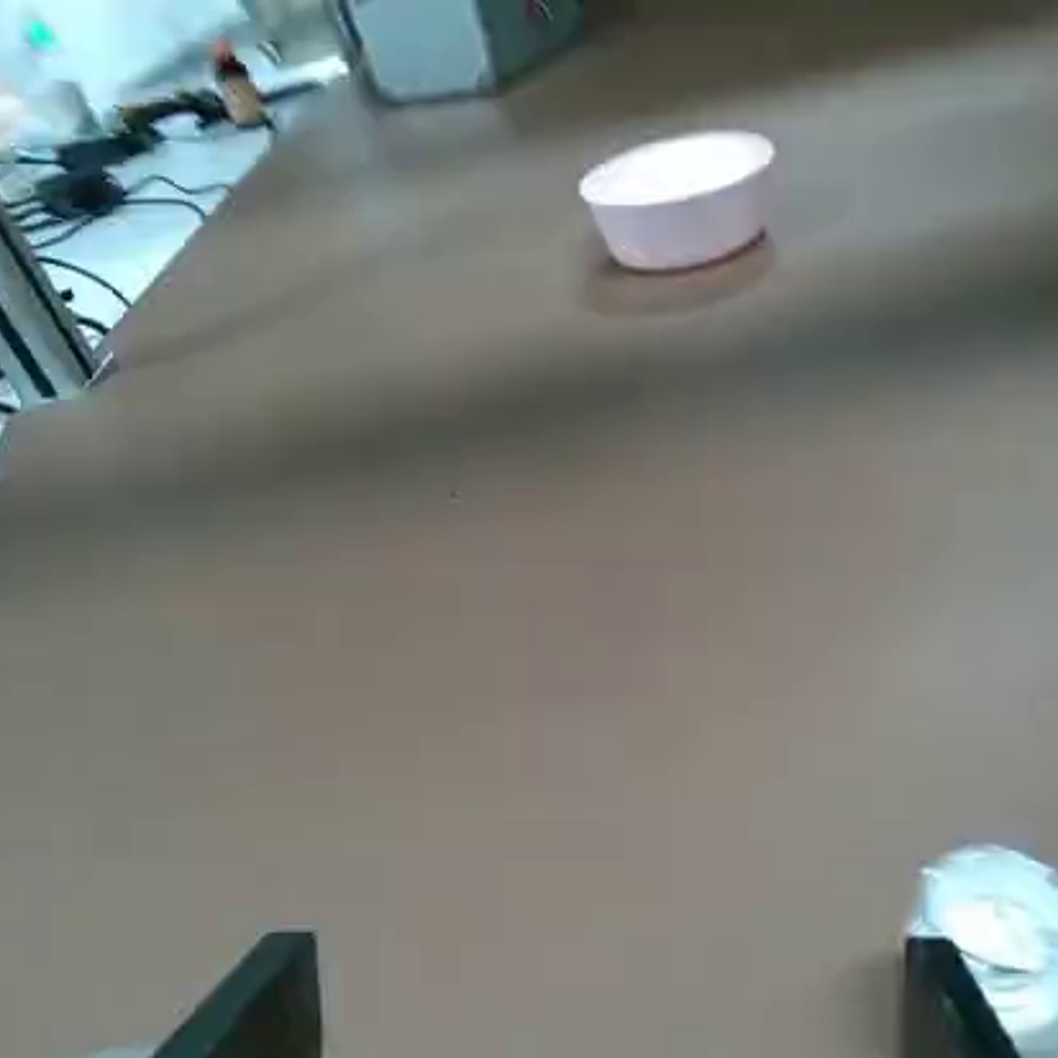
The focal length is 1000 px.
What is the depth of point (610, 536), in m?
0.40
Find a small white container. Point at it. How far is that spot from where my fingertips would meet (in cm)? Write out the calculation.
Where the fingertips would meet: pixel (618, 951), depth ≈ 15.6 cm
Small white container: pixel (680, 211), depth ≈ 56.6 cm
Forward = object depth − fingertip depth = 56.6 − 15.6 = 41.0 cm
Right of the fingertips ≈ 1.4 cm
Down from the fingertips ≈ -28.9 cm
Straight-line distance = √(forward² + right² + down²) = √(41.0² + 1.4² + (-28.9)²) = 50.2 cm
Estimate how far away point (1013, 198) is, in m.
0.59
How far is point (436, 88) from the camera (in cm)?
112.7
